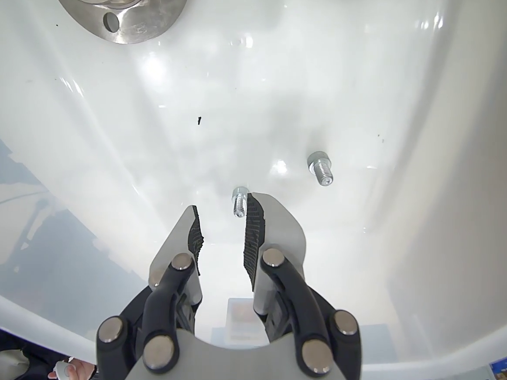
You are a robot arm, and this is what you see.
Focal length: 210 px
If the camera image is displayed rotated a half-turn, which side, right or left, would the silver bolt seen at (319, 163) be on relative to the metal flange? left
If a cover slid in from the right edge of the image, would the metal flange be hidden before or after the silver bolt seen at (319, 163)? after
Scanning the photo bottom row first and moving up, which gets encountered later, the silver bolt seen at (319, 163) or the metal flange? the metal flange
